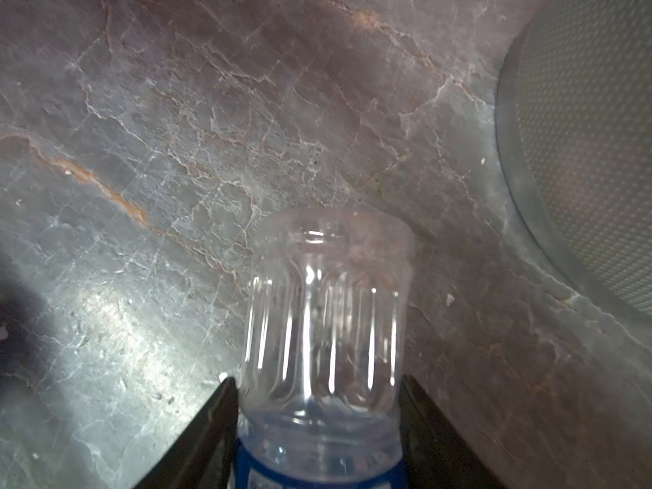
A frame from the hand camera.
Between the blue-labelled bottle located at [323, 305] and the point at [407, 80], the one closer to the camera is the blue-labelled bottle located at [323, 305].
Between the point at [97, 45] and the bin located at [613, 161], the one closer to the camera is the bin located at [613, 161].
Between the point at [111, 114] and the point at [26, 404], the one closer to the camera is the point at [26, 404].
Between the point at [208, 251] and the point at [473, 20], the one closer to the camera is the point at [208, 251].
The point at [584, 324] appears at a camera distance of 163 mm.
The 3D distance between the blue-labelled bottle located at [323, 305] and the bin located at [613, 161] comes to 135 mm.
